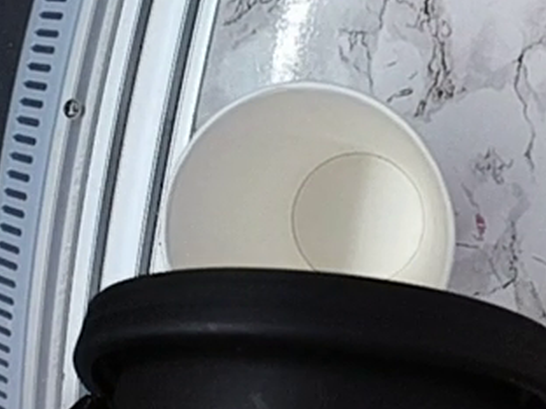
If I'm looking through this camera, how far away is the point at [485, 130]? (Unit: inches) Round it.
10 in
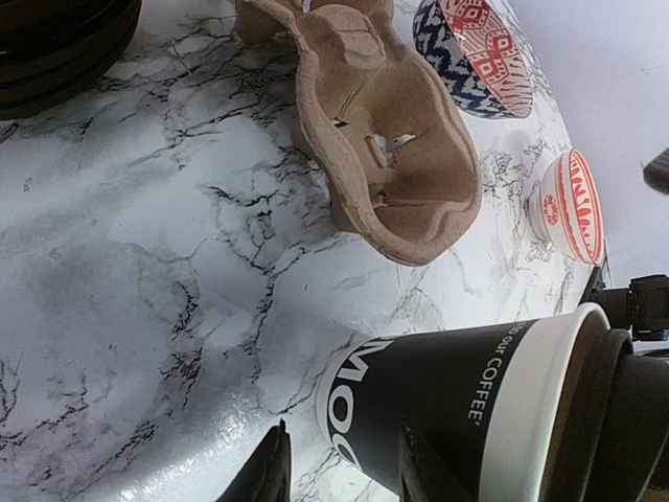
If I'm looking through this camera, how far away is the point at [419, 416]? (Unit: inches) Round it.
4 in
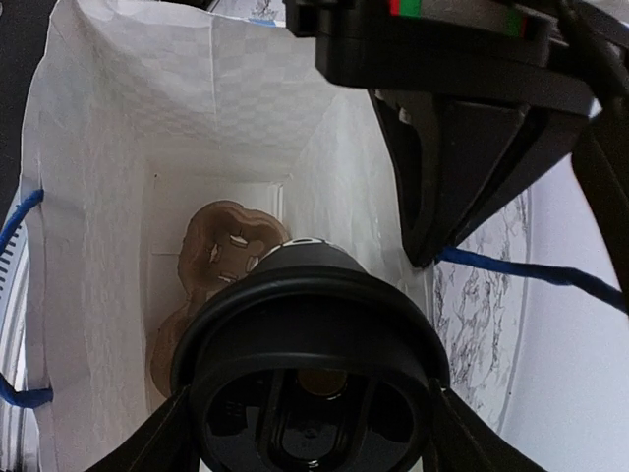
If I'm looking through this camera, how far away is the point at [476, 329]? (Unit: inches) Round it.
20 in
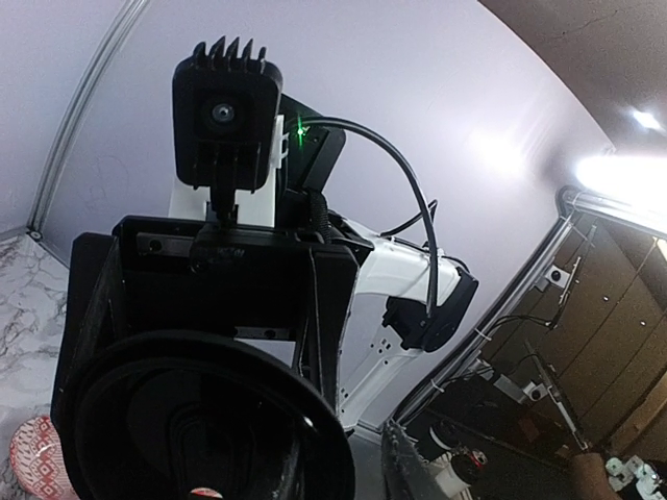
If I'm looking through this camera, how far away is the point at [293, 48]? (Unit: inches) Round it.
23 in
